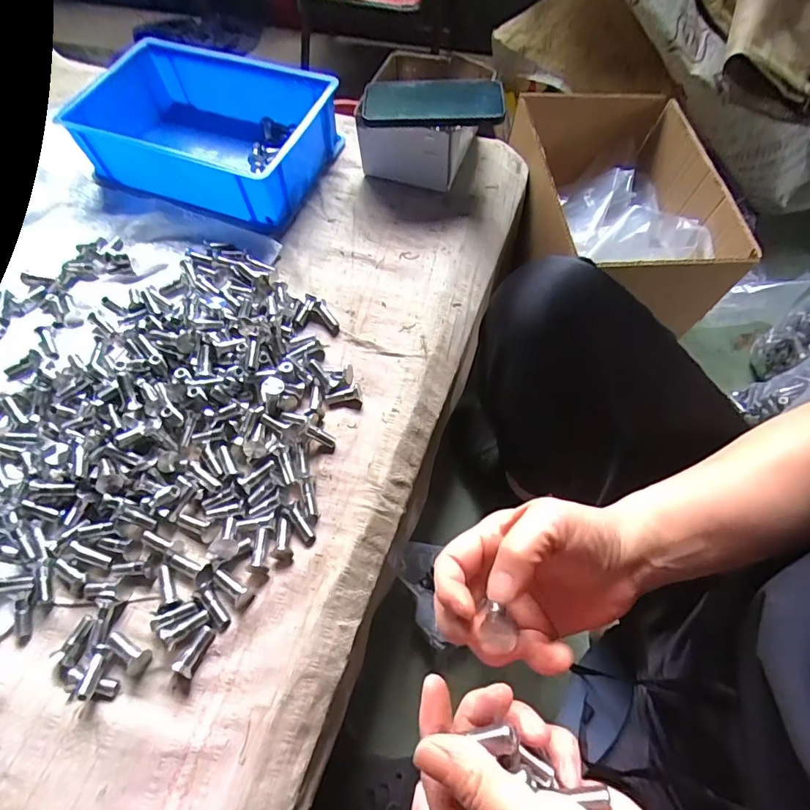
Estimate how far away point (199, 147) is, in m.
0.583
